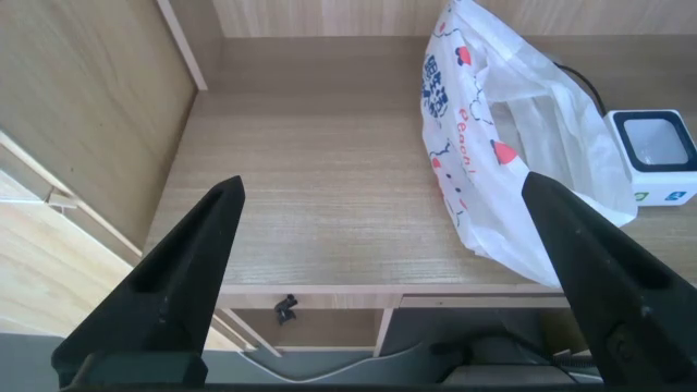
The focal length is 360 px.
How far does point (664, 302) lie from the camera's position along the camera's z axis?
0.237 ft

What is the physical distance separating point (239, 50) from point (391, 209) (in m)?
0.410

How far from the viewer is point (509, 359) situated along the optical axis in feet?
3.293

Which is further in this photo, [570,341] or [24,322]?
[570,341]

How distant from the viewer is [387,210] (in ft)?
1.475

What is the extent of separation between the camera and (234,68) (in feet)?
1.971

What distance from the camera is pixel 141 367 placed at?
0.206 ft

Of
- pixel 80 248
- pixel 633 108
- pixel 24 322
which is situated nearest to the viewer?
pixel 80 248

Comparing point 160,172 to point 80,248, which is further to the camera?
point 160,172

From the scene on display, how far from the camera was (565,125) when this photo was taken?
1.527ft

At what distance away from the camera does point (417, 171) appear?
48.4 cm

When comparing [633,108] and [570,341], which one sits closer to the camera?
[633,108]

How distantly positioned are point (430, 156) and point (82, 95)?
1.302ft

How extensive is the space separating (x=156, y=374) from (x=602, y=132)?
1.678ft

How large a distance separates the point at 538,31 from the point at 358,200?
19.13 inches

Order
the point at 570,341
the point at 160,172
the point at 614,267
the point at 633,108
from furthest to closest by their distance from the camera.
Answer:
the point at 570,341, the point at 633,108, the point at 160,172, the point at 614,267

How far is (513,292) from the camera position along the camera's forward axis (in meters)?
0.422

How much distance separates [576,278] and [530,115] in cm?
47.7

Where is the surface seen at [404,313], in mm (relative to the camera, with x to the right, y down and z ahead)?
(170, 327, 1077)

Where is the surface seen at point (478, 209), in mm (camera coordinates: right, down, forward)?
(144, 6, 395)

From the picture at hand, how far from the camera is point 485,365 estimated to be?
997mm

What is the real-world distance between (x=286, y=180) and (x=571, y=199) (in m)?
0.399

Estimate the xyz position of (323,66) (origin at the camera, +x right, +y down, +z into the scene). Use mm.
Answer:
(-40, -231, 601)
